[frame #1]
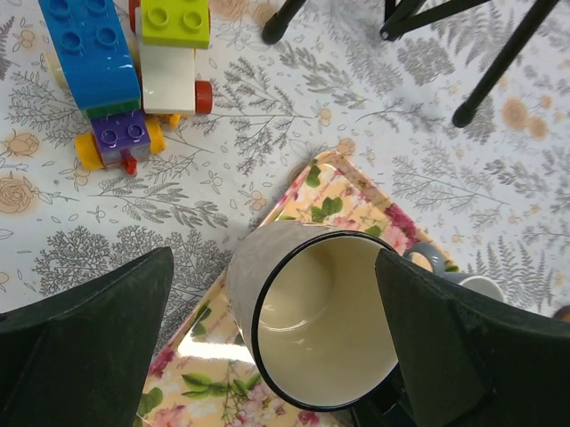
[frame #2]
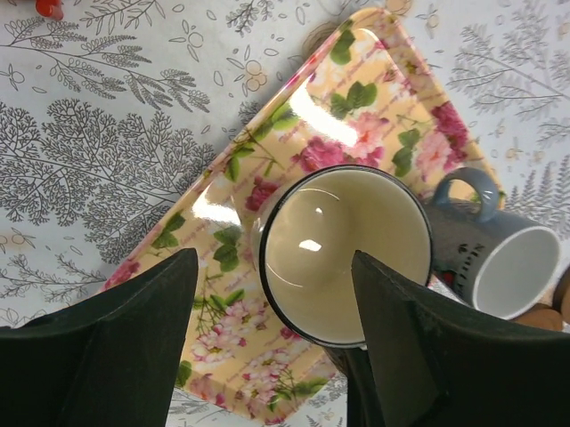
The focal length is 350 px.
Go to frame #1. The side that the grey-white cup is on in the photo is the right.
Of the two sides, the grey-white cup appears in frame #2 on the right.
